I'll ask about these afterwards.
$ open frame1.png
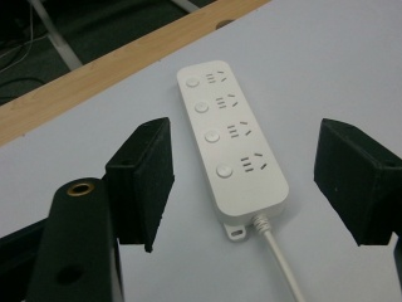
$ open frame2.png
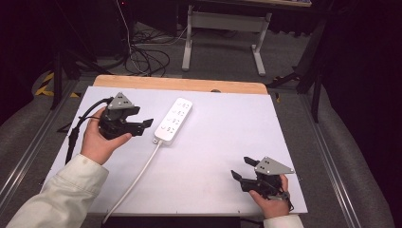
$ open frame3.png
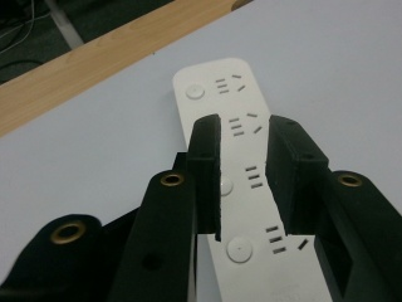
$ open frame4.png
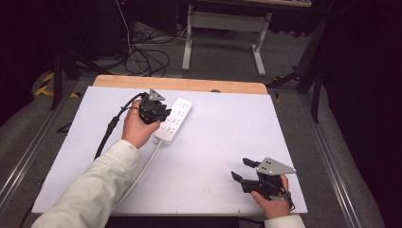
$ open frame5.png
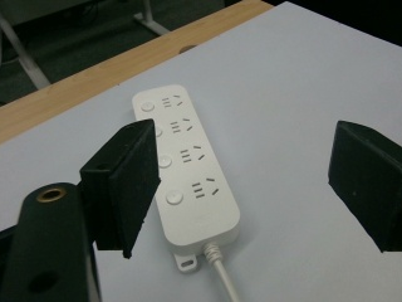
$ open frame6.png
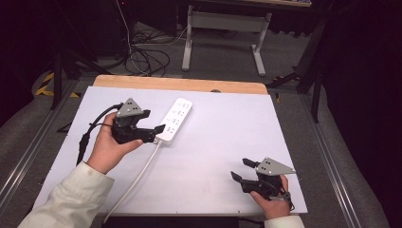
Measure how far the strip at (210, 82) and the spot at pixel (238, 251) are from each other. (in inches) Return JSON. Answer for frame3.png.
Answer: {"answer_in": 5.3}
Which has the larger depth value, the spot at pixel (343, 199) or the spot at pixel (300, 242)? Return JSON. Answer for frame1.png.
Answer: {"answer": "spot at pixel (300, 242)"}
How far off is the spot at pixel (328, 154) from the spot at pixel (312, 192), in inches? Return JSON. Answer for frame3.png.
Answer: {"answer_in": 5.9}
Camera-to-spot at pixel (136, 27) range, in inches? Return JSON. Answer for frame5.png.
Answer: {"answer_in": 74.5}
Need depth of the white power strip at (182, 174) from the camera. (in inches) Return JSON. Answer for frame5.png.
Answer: {"answer_in": 10.4}
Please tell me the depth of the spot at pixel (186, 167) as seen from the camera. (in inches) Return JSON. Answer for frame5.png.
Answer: {"answer_in": 10.6}
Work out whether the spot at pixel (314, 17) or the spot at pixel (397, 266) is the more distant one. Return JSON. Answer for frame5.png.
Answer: {"answer": "spot at pixel (314, 17)"}
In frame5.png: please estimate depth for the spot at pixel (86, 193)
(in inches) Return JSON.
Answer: {"answer_in": 3.0}
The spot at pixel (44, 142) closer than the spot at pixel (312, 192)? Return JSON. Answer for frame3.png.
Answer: {"answer": false}
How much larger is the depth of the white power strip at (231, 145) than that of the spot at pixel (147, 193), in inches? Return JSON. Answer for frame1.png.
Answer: {"answer_in": 7.4}
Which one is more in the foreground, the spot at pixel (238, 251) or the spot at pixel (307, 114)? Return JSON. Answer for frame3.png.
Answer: {"answer": "spot at pixel (238, 251)"}
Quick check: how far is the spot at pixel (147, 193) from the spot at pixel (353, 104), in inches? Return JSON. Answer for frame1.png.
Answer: {"answer_in": 12.8}
